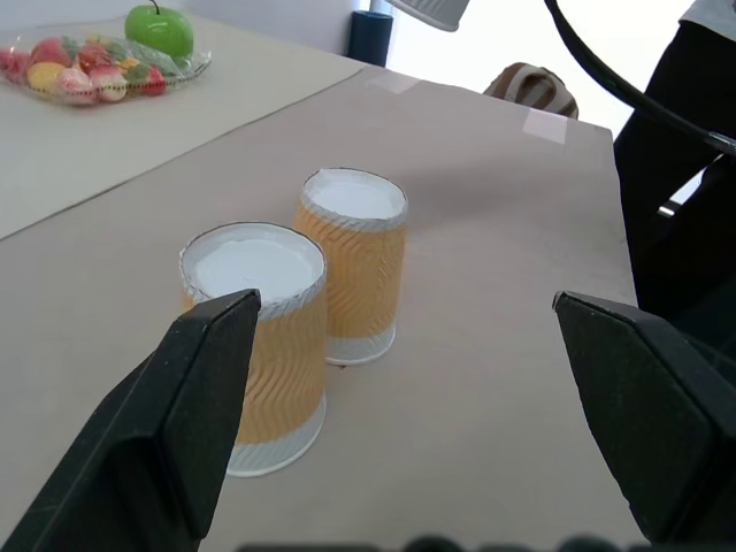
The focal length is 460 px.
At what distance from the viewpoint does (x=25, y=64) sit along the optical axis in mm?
462

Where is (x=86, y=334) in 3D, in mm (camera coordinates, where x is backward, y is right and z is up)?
(-233, -145, -29)

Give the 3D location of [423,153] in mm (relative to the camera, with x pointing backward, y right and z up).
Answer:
(-494, 61, 136)

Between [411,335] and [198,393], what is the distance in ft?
0.680

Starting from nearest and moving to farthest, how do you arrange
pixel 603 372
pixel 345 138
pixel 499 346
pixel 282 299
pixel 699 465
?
pixel 699 465 → pixel 603 372 → pixel 282 299 → pixel 499 346 → pixel 345 138

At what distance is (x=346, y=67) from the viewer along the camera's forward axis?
0.736 m

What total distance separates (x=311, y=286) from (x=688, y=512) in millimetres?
123

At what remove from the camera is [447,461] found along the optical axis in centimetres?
20.7

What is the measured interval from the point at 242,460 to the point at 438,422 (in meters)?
0.094

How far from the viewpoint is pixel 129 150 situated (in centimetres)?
39.6

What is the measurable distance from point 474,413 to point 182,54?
1.823 feet

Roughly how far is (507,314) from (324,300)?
0.160m

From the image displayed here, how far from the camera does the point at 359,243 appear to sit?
21.0 cm

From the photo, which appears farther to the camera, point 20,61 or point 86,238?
point 20,61

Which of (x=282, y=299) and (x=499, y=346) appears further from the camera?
(x=499, y=346)

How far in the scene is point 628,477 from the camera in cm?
7.5

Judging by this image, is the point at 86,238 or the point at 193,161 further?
the point at 193,161

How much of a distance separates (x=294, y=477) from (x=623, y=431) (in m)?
0.147

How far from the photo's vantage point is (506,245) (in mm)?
363

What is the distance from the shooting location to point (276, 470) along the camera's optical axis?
0.626 feet

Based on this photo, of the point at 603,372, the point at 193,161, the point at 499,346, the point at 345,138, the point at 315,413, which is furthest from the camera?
the point at 345,138

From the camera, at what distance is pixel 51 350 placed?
22.2 cm

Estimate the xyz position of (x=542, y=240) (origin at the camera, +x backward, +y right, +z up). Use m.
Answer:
(-0.379, 0.146, 0.032)
